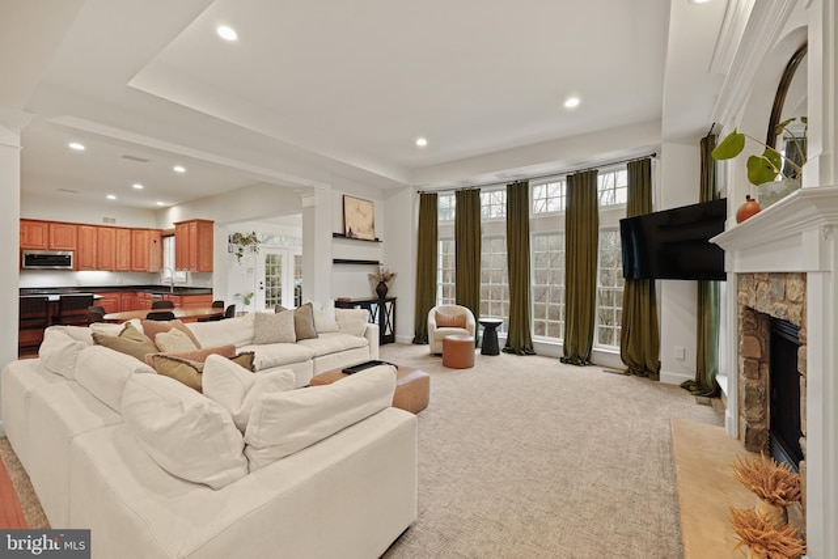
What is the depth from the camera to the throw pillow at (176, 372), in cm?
183.9
